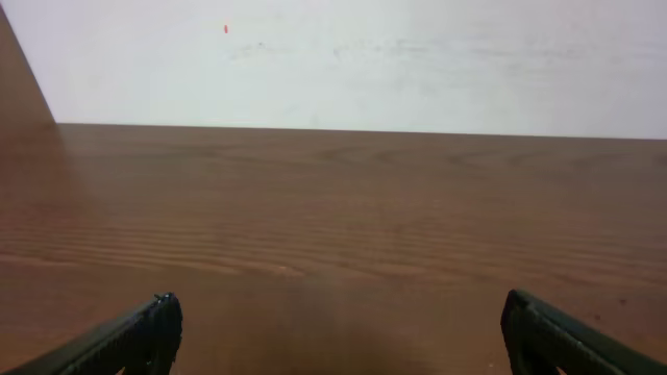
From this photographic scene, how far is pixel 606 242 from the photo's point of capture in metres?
0.37

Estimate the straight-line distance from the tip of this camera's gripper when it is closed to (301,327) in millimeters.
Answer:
199

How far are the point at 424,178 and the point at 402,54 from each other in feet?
0.69

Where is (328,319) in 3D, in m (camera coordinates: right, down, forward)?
(-0.007, 0.109, 0.282)

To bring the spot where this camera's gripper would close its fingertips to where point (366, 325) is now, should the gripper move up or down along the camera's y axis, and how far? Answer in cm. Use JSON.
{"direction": "down", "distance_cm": 7.9}

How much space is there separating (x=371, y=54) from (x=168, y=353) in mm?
531

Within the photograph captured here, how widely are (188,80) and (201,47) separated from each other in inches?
2.50

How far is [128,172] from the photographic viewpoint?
0.48m

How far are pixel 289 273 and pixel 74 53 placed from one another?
550mm

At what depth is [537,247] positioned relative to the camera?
0.36 m

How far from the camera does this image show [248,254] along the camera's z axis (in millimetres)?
344

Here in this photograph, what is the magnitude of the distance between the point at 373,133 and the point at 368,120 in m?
0.03

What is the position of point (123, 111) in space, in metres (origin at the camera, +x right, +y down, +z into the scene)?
(-0.386, -0.138, 0.606)

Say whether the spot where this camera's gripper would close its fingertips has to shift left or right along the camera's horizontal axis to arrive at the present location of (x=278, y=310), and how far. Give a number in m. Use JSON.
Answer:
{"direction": "left", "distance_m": 0.049}

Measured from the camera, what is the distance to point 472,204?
424 millimetres

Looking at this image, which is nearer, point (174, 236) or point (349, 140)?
point (174, 236)

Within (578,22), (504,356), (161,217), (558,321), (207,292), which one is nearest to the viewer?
(558,321)

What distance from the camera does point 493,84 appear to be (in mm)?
558

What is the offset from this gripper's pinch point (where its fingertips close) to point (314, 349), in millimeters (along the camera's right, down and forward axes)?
(-17, 90, 163)

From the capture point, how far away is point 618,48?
1.715 ft

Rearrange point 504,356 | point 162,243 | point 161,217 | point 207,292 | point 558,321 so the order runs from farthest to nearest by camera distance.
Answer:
point 161,217, point 162,243, point 207,292, point 504,356, point 558,321

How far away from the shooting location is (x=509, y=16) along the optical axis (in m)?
0.51

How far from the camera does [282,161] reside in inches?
20.04

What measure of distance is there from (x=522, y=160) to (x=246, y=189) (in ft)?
1.37

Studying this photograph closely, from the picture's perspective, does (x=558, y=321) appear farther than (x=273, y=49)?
No

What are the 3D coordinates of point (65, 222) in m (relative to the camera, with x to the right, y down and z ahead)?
(-0.311, 0.039, 0.383)

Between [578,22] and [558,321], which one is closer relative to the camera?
[558,321]
